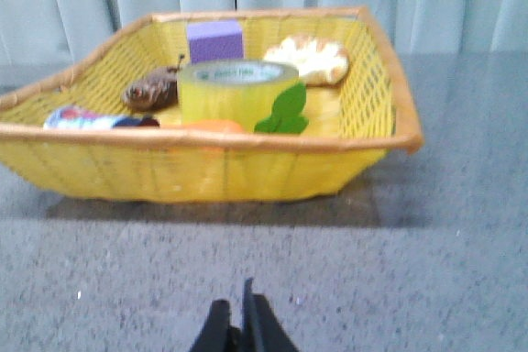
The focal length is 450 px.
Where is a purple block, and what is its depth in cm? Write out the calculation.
Pixel: (215, 40)
Opposite edges: (189, 44), (242, 38)
Size in the image = √((242 − 189)² + (44 − 38)²) = 53 px
Physical size ≈ 5.8 cm
Depth = focal length × physical size / size in the image = 450 × 5.8 / 53 = 49.2 cm
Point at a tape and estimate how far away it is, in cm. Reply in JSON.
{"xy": [236, 93], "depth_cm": 36.4}
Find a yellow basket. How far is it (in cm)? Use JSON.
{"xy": [198, 169], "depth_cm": 27.6}
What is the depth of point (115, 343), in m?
0.210
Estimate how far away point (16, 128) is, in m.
0.268
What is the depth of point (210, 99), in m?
0.372
